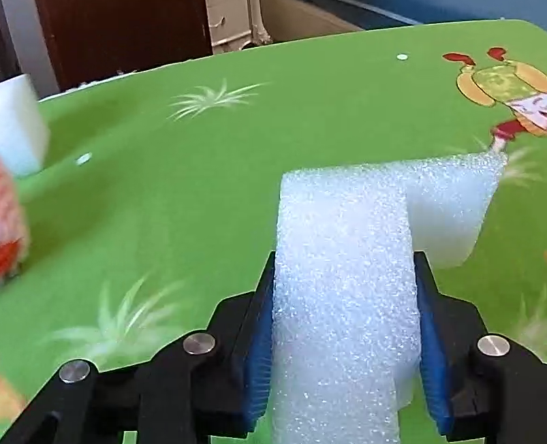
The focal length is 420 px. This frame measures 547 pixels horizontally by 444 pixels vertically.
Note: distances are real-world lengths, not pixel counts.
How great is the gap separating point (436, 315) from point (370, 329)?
0.64 inches

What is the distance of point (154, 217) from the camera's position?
231 millimetres

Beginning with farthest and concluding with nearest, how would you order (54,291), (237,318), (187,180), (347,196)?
(187,180), (54,291), (347,196), (237,318)

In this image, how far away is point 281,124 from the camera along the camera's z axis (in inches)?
11.08

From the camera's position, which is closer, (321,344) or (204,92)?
(321,344)

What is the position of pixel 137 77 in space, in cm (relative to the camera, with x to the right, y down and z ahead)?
(-13.3, -13.0, 36.6)

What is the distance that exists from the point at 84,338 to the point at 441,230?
16.1cm

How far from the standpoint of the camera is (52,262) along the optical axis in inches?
8.43

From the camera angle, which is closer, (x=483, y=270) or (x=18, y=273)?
(x=483, y=270)

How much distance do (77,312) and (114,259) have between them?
36mm

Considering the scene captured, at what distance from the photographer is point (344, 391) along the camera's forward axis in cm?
9.3

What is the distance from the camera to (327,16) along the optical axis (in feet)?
4.331

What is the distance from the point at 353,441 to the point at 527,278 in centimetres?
13.0

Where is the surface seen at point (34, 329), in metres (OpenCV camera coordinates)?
(-0.122, 0.057, 0.184)

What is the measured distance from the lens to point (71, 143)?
29.9 centimetres

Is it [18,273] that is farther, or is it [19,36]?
[19,36]

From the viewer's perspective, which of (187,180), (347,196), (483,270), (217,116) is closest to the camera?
(347,196)

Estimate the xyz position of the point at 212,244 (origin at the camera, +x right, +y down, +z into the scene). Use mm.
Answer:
(-31, 11, 212)

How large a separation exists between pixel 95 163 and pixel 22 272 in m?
0.097

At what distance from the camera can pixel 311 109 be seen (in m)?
0.291

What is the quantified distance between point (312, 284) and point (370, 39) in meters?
0.340

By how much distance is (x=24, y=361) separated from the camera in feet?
0.561

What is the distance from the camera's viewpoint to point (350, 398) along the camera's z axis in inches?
3.63
